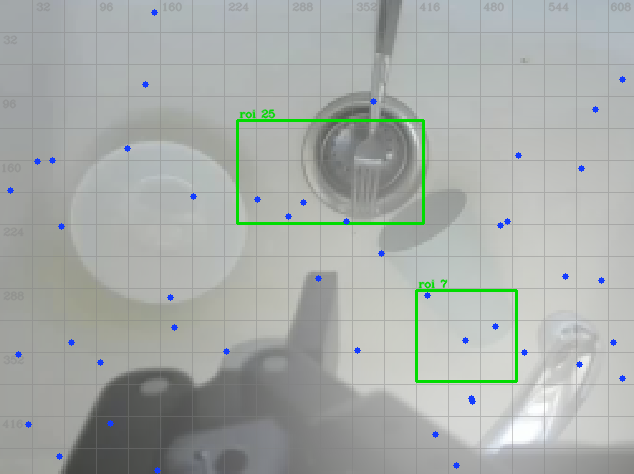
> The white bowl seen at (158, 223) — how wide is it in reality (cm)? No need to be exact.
Approximately 14 centimeters.
